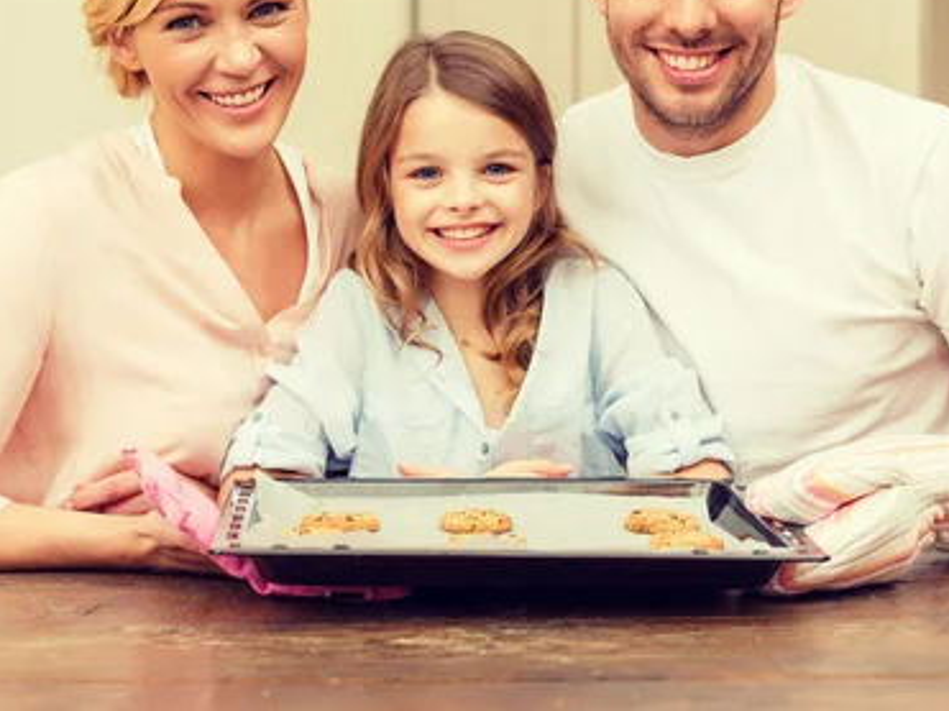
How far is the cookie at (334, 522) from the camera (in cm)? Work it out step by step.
Opposite edges: (299, 524), (380, 521)
Actual size ~ 5.7 cm
Apparent size = sqrt((380 - 299)**2 + (524 - 521)**2) = 81 px
Focal length ~ 2010 px
Distance from the camera = focal length * actual size / apparent size = 2010 * 5.7 / 81 = 141.4 cm
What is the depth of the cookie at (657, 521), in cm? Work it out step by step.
Opposite edges: (624, 520), (699, 524)
Actual size ~ 5.3 cm
Apparent size = sqrt((699 - 624)**2 + (524 - 520)**2) = 75 px
Distance from the camera = focal length * actual size / apparent size = 2010 * 5.3 / 75 = 142.0 cm
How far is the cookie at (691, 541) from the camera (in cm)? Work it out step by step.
Opposite edges: (649, 540), (723, 541)
Actual size ~ 5.0 cm
Apparent size = sqrt((723 - 649)**2 + (541 - 540)**2) = 74 px
Distance from the camera = focal length * actual size / apparent size = 2010 * 5.0 / 74 = 135.8 cm
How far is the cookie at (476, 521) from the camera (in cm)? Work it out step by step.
Opposite edges: (439, 522), (513, 523)
Actual size ~ 5.3 cm
Apparent size = sqrt((513 - 439)**2 + (523 - 522)**2) = 74 px
Distance from the camera = focal length * actual size / apparent size = 2010 * 5.3 / 74 = 144.0 cm
